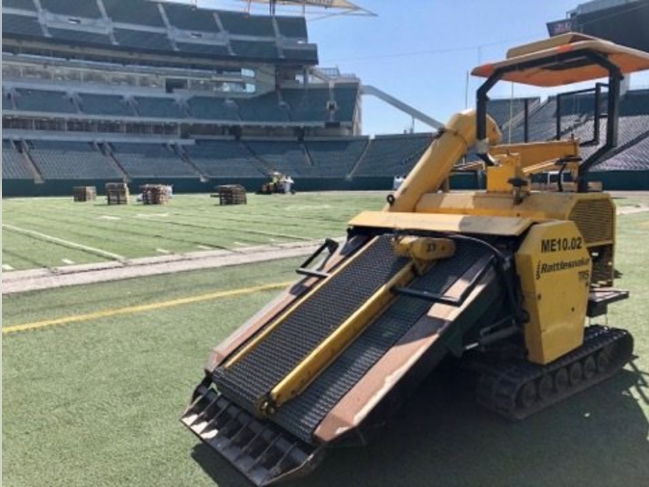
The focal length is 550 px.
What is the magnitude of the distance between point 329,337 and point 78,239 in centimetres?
1301

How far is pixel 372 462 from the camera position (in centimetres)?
366

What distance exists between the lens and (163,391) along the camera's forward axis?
191 inches

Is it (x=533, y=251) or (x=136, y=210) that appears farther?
(x=136, y=210)

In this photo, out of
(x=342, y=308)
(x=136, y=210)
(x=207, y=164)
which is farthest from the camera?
(x=207, y=164)

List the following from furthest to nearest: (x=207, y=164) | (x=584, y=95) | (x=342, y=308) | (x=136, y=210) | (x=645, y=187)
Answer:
(x=207, y=164) > (x=645, y=187) > (x=136, y=210) > (x=584, y=95) > (x=342, y=308)

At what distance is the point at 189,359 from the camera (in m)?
5.63

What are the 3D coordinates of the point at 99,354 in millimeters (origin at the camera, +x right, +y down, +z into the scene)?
(-2386, 1170, 5802)

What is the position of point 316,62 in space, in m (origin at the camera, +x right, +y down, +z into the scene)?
(-1.02, -21.84, 66.13)

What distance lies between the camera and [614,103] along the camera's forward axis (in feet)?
14.7

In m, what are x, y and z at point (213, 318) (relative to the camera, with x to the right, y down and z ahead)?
(-1.45, 0.98, 7.13)

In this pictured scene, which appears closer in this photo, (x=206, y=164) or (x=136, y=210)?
(x=136, y=210)

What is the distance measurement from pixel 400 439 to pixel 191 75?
64.6m

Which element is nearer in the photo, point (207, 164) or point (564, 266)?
point (564, 266)

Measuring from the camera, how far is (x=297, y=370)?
3721mm

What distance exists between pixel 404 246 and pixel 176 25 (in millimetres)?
66469

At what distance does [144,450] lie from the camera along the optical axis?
3850 mm

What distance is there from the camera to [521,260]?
4034mm

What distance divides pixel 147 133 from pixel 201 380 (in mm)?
56260

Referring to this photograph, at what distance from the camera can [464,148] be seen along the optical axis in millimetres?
6002

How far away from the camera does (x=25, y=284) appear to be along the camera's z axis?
9.25 m

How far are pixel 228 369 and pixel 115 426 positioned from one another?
98 centimetres

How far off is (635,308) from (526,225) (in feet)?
12.5
